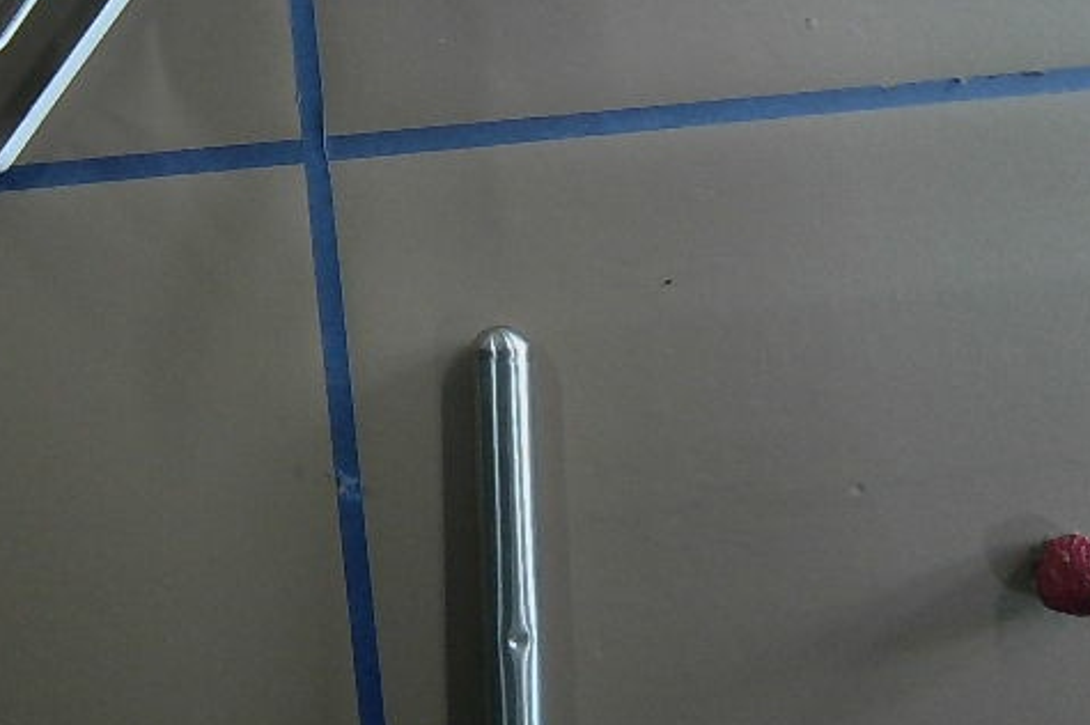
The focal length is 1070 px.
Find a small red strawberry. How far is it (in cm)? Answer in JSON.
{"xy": [1081, 581], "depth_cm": 41.2}
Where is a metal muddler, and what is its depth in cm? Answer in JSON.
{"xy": [505, 443], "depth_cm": 41.0}
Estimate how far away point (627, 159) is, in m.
0.430
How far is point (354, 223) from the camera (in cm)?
42.3
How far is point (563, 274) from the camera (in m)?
0.427
